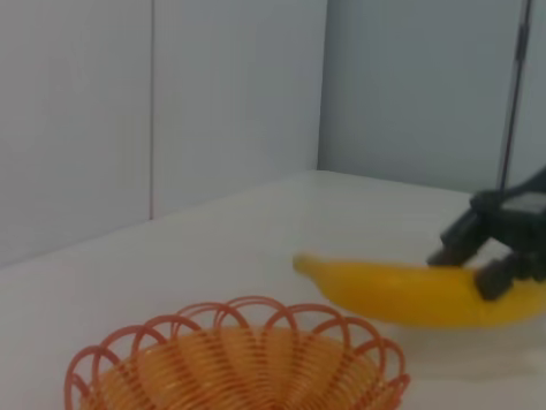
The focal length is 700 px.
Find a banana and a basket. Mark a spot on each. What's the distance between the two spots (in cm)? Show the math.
Banana: pixel (408, 296), depth ≈ 38.6 cm
Basket: pixel (219, 382), depth ≈ 36.1 cm
Gap across the image ≈ 11.2 cm
Depth gap = 38.6 - 36.1 = 2.5 cm
Distance = √(gap across the image² + depth gap²) = √(11.2² + 2.5²) = 11.5 cm
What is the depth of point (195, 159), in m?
0.751
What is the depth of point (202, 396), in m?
0.354
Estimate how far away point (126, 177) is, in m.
0.670
